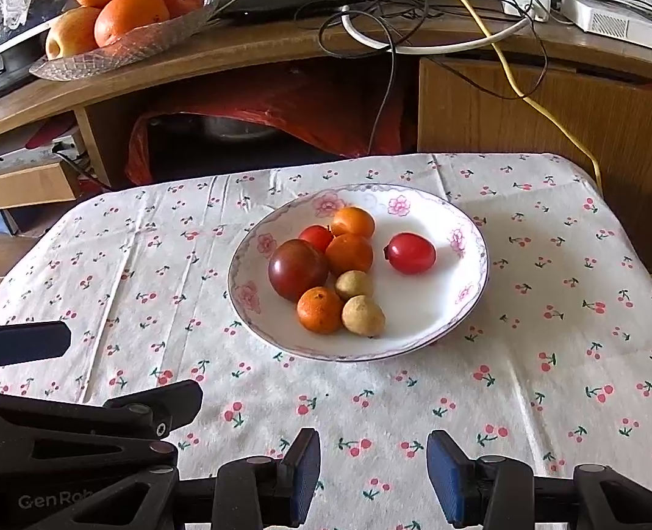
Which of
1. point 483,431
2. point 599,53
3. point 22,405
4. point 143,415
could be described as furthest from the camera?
point 599,53

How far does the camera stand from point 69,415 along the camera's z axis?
0.11 m

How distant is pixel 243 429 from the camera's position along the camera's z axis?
0.26 metres

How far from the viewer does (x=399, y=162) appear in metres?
0.44

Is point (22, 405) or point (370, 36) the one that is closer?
point (22, 405)

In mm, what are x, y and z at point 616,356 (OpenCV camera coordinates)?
(192, 55, 252)

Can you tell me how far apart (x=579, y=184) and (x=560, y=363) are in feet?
0.69

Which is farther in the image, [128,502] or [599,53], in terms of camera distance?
[599,53]

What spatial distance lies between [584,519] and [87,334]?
36.8 centimetres

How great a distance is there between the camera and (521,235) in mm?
357

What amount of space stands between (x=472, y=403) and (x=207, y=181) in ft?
1.14

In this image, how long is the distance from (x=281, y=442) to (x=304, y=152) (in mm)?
379

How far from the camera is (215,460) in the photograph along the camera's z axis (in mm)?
248

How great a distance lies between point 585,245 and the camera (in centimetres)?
33.4

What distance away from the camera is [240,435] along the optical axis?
260mm

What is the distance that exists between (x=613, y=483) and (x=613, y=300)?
0.27 meters

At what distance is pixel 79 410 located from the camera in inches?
4.62

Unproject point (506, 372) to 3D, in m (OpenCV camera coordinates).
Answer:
(0.113, 0.066, 0.263)

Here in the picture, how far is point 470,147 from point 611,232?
176 mm

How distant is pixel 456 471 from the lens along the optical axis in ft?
0.30

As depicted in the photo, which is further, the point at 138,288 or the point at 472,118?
the point at 472,118

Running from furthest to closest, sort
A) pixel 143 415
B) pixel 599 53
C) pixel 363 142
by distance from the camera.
pixel 363 142 > pixel 599 53 > pixel 143 415

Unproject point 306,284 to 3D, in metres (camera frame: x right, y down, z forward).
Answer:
(-0.013, 0.013, 0.308)
